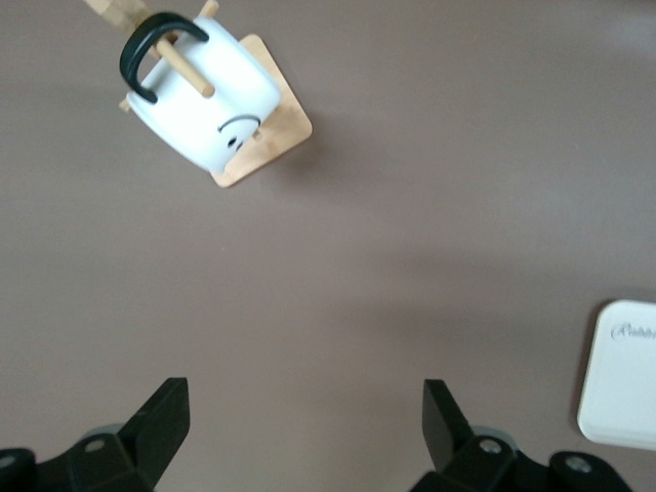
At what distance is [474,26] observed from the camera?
0.550 metres

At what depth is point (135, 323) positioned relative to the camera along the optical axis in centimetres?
61.2

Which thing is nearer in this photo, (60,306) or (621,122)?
(621,122)

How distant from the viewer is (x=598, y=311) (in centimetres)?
58.9

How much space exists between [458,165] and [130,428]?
0.546m

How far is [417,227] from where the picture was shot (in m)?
0.584

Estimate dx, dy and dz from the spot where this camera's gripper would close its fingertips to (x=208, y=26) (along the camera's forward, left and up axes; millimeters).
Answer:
(118, 78, 223)

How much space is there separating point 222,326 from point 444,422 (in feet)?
1.742

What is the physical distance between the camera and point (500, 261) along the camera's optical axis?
585mm

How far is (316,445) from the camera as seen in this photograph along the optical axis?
24.60 inches

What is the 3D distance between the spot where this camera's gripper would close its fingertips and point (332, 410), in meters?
0.491

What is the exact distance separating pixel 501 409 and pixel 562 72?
50.3cm

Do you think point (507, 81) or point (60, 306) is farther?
point (60, 306)

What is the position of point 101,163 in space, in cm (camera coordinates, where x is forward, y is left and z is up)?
(58.7, 34.1, 12.9)

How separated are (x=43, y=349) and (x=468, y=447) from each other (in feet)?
2.357

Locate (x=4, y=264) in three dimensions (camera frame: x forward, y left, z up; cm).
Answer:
(60.7, 50.4, -2.2)

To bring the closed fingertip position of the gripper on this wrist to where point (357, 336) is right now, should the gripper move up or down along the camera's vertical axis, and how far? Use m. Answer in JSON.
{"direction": "down", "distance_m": 0.069}

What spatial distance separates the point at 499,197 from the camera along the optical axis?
1.887ft

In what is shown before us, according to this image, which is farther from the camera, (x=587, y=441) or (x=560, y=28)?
(x=587, y=441)

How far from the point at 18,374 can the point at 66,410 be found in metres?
0.093

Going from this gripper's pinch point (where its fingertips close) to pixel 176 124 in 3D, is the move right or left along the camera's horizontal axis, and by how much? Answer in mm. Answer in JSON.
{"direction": "left", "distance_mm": 104}

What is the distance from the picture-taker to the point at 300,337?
607 mm

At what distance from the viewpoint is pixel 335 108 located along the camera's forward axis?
568 millimetres

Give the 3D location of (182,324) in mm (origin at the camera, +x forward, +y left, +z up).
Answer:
(610, 228, -114)

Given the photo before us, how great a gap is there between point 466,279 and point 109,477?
1.843 ft
